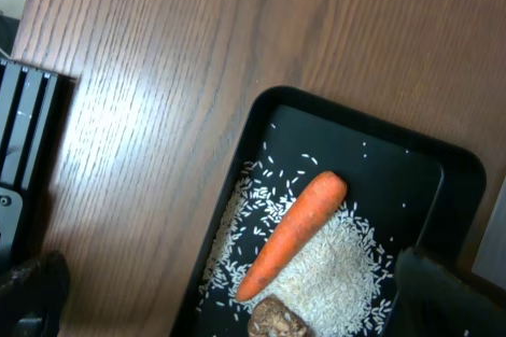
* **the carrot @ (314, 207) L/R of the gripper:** right
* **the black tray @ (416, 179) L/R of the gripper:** right
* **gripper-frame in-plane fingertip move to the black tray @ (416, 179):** right: 15.8 centimetres, down: 8.6 centimetres
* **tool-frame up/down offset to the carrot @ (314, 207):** down: 9.5 centimetres
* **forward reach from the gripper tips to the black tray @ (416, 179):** 18.4 centimetres
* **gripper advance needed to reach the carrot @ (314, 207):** 15.6 centimetres
